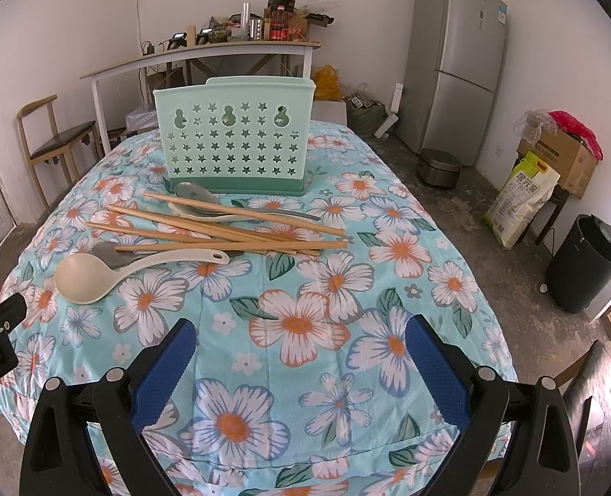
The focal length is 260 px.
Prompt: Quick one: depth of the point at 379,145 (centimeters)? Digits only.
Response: 192.4

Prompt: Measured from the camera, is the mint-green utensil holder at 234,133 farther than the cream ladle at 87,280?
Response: yes

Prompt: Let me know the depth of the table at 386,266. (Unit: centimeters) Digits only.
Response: 23.8

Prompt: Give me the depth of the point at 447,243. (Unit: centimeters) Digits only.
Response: 27.2

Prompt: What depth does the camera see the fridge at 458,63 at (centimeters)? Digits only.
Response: 127.5

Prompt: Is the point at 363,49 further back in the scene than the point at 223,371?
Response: yes

